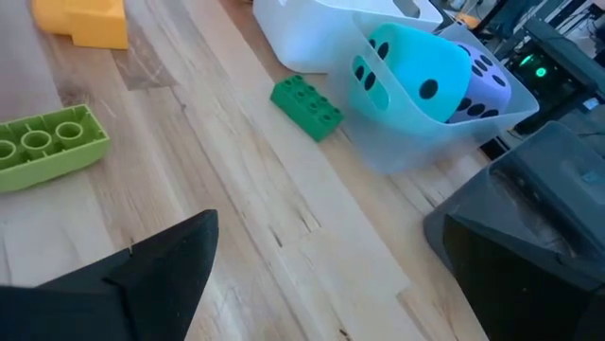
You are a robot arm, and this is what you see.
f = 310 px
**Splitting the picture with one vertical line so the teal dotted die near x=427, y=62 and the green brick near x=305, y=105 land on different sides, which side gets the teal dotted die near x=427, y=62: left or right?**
Right

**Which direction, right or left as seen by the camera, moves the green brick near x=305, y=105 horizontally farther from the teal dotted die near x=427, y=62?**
Left

